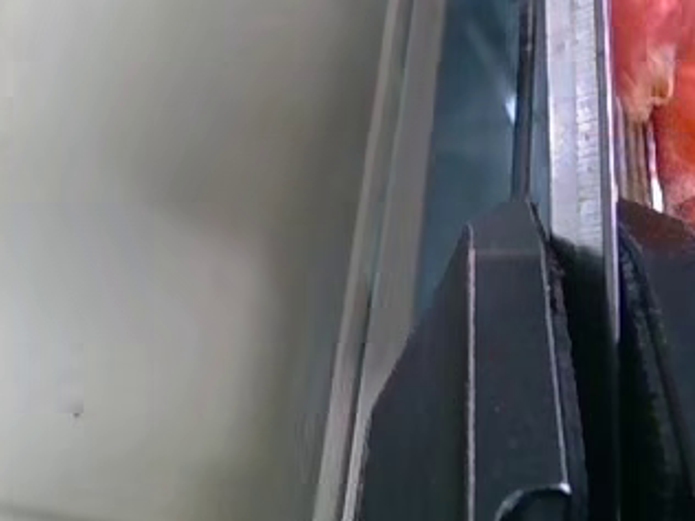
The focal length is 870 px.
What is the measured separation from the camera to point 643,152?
114mm

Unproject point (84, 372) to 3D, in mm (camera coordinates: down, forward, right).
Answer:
(23, 192, -55)

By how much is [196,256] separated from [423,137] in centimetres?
6.7

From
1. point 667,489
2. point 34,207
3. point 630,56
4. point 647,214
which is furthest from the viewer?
point 34,207

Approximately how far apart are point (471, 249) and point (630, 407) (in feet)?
0.061

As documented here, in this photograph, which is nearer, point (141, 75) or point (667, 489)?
point (667, 489)

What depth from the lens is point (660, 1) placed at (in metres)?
0.107

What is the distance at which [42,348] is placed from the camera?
7.13 inches

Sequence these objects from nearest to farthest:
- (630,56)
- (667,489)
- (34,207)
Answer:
(667,489), (630,56), (34,207)

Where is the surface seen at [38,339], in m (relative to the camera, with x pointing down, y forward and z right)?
(0.015, 0.180, -0.061)

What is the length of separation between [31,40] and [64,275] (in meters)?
0.049

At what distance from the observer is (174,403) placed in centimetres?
21.6

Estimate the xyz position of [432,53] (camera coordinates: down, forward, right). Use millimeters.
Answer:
(-59, 241, 24)

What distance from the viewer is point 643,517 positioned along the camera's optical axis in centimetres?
6.4

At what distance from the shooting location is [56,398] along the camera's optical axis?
0.183 m

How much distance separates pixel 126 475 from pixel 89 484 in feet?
0.037

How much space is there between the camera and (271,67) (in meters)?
0.265

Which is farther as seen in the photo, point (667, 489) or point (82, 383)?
point (82, 383)

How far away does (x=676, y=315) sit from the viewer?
67mm

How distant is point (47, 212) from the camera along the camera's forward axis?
0.603 ft

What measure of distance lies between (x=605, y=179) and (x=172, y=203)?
0.526 ft

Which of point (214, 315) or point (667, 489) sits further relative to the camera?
point (214, 315)

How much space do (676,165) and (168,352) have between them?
0.136 meters
